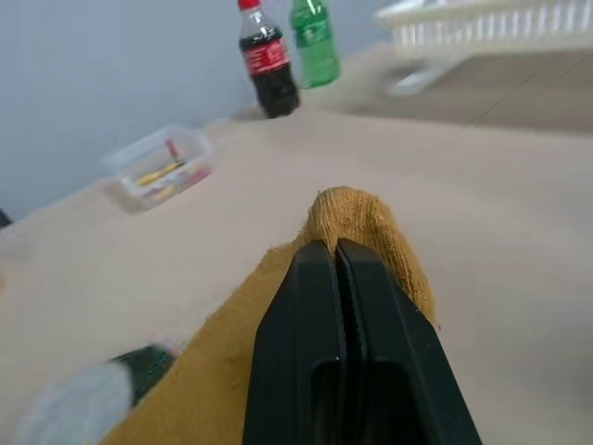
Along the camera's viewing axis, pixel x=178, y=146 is 50.7 centimetres out.
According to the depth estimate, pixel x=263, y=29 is 47.8 centimetres from the camera.
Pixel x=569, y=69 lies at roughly 35.7 centimetres from the camera.
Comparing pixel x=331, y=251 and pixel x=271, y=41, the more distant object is pixel x=271, y=41.
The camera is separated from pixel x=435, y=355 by 6.1 centimetres.
